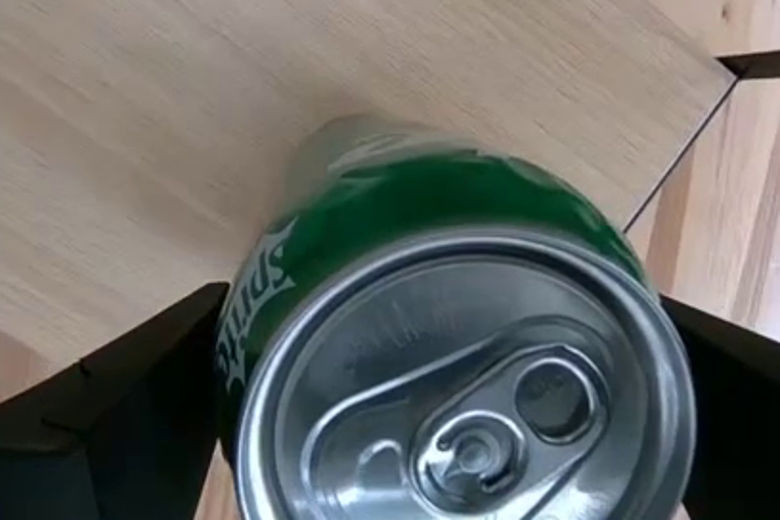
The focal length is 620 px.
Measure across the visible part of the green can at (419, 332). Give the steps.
True size ~ 5.6 cm
Opposite edges: (216, 332), (677, 332)
Apparent size = 677 - 216 = 461 px
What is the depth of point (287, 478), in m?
0.068
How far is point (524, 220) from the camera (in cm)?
6.9
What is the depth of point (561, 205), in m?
0.074
